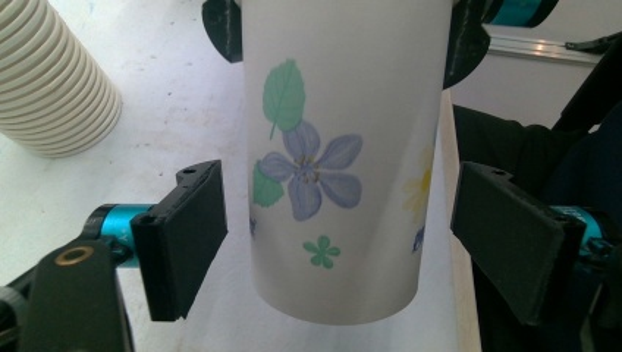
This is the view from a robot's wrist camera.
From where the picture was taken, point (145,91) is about 24.1 cm away.
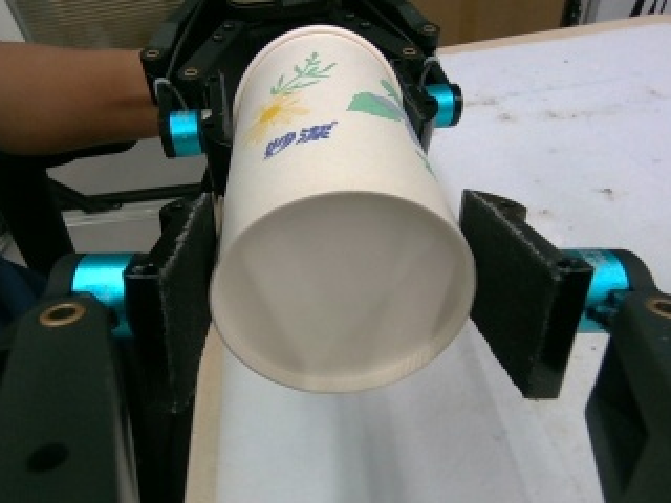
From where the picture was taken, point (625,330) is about 7.0 cm away.
